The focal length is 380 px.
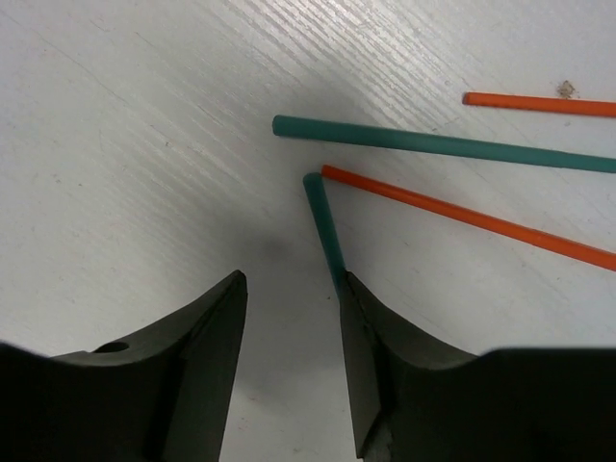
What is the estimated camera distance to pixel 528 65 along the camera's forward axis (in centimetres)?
12.3

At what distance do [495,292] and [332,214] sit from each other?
2.99 inches

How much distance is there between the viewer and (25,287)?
16.5 cm

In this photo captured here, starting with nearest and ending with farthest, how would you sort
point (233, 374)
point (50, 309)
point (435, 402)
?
point (435, 402) < point (233, 374) < point (50, 309)

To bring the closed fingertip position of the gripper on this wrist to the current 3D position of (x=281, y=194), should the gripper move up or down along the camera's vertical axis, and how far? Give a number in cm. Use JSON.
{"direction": "up", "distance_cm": 3.2}

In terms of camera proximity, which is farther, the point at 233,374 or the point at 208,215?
the point at 208,215

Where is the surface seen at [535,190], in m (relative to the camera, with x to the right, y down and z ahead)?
(0.085, -0.017, 0.139)

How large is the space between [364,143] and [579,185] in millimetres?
81

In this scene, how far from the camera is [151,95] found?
0.434 feet

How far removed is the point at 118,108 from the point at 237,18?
5.3 cm

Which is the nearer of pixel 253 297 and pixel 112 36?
pixel 112 36

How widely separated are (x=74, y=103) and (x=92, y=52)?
0.020 m

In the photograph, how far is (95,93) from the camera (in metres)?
0.133

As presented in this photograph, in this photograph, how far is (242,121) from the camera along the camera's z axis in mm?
134

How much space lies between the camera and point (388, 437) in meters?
0.068

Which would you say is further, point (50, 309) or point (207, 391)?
point (50, 309)

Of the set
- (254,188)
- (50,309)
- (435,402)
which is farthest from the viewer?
(50,309)

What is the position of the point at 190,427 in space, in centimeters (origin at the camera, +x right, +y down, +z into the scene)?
(-2.4, 3.9, 7.6)

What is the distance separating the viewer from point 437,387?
46mm

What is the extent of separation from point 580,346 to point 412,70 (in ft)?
0.458

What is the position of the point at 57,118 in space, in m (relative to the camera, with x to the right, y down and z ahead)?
(-0.092, -0.043, 0.137)

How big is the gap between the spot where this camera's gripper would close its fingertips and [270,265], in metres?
0.012

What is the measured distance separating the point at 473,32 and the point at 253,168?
0.284 feet

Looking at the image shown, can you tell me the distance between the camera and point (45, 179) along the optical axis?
0.146 meters

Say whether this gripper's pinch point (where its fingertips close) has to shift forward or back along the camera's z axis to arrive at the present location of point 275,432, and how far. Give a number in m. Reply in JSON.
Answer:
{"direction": "forward", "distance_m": 0.043}

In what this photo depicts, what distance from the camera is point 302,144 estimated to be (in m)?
0.137

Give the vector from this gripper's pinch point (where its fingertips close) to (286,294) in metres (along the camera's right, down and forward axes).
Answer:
(-0.003, 0.008, 0.011)
